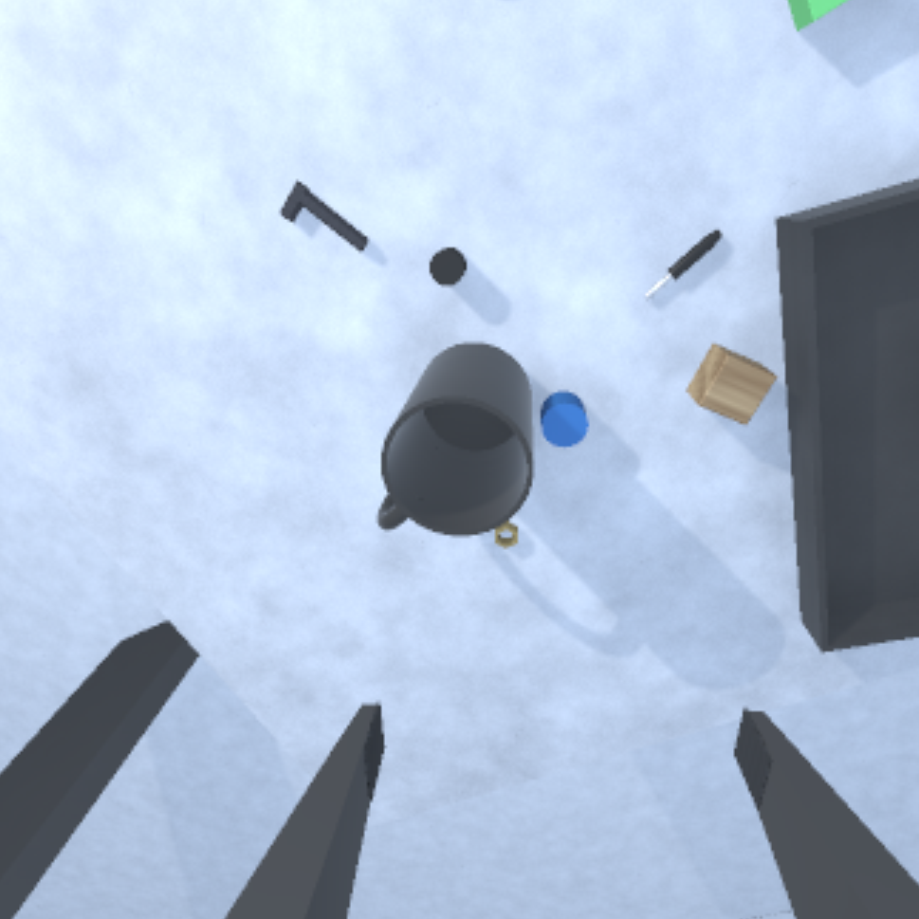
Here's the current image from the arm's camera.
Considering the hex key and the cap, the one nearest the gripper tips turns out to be the cap.
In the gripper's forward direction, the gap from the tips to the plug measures 9.9 inches.
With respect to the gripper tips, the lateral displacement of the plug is 3.4 inches to the right.
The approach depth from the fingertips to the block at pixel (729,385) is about 9.0 inches.
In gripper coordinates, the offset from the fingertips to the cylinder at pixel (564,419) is 0.8 inches to the right, 0.1 inches up and 9.4 inches forward.
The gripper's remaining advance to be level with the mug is 10.3 inches.
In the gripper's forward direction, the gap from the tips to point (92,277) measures 10.6 inches.
